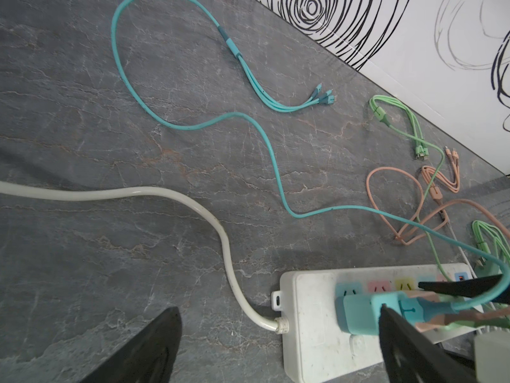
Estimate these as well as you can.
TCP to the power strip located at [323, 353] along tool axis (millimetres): 37
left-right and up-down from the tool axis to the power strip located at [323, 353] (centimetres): right by 3.5 / down by 9.7
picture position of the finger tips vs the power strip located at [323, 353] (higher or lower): higher
